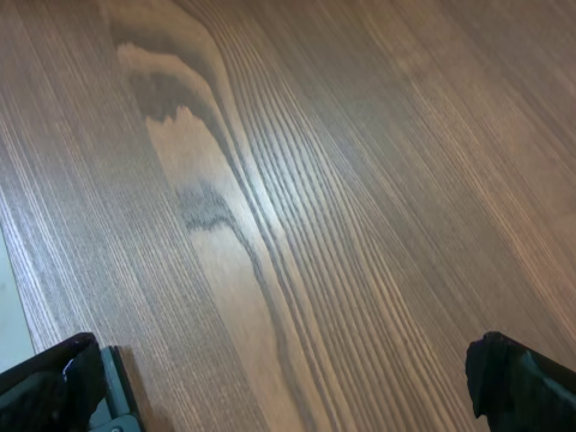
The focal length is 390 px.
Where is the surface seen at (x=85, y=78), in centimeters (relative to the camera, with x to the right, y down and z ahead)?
(-20.4, -13.9, 39.4)

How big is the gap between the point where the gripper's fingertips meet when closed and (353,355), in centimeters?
25.1

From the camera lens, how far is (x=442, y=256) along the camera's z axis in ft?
1.187

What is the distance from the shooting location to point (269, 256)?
1.143 ft

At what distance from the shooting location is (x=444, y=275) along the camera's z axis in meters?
0.356

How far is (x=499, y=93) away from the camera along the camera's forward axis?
17.08 inches

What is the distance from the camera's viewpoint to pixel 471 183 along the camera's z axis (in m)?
0.390

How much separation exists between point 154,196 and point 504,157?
0.356 meters

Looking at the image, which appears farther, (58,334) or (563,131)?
(563,131)

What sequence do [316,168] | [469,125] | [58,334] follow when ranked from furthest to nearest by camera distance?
1. [469,125]
2. [316,168]
3. [58,334]

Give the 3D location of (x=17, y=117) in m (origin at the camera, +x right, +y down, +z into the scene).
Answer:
(-0.260, -0.095, 0.374)

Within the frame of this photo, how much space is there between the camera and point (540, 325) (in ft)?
1.139

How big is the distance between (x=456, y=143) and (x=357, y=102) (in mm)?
113

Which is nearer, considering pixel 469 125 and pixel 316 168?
pixel 316 168

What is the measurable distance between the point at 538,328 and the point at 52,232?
1.445 ft

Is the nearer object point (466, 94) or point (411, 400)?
point (411, 400)

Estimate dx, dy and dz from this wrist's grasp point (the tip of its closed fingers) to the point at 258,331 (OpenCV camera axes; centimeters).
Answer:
(-2.5, 6.3, 23.1)

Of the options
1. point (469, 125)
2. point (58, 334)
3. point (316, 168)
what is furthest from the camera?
point (469, 125)

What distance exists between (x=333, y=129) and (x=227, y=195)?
12.8cm

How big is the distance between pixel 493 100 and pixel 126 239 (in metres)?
0.410

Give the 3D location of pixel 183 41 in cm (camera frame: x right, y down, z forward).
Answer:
(-11.3, -18.8, 41.9)

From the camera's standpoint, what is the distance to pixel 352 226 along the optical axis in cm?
36.4

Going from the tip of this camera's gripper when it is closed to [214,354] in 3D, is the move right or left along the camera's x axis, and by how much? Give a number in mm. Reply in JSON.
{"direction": "left", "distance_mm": 60}

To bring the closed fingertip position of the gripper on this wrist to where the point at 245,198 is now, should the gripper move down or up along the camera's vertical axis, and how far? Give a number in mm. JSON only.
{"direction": "up", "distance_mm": 50}

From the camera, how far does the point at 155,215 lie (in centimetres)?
35.2

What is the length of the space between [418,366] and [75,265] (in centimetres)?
30.4

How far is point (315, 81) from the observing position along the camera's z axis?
41.7 cm
